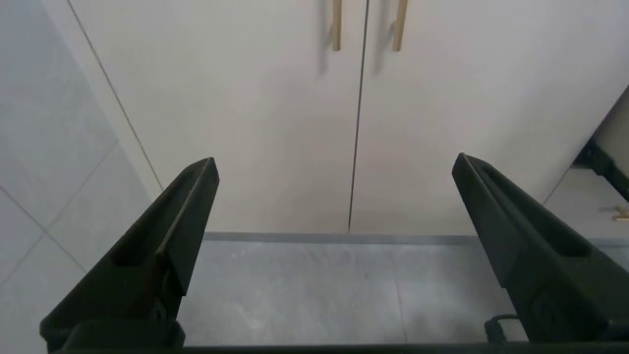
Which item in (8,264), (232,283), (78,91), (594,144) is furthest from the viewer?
(232,283)

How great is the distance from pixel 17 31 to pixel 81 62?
7.1 centimetres

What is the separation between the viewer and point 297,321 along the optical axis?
2.176ft

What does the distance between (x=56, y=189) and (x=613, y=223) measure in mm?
991

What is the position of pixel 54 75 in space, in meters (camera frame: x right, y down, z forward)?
(-0.341, -0.137, 0.417)

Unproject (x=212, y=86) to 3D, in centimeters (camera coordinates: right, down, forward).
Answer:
(-14.1, -13.0, 44.7)

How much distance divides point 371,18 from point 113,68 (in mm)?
348

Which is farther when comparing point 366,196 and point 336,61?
point 366,196

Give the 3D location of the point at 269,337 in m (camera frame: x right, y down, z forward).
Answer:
(-0.089, 0.321, 0.645)

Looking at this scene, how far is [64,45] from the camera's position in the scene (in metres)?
0.42

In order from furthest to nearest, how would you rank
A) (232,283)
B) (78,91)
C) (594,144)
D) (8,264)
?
(232,283) → (594,144) → (78,91) → (8,264)

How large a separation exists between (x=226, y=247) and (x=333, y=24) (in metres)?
0.57

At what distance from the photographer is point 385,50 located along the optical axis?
1.343ft

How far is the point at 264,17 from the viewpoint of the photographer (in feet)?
1.26

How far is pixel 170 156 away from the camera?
1.767 ft

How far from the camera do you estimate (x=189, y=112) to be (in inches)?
18.79

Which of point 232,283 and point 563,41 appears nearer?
point 563,41

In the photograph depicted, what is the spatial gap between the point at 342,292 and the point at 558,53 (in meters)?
0.56

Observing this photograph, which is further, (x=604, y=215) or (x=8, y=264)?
(x=604, y=215)

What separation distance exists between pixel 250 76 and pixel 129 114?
202mm

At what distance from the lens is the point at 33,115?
395 mm

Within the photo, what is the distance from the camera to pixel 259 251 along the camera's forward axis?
765 millimetres

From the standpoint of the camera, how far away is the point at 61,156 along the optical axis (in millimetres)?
435
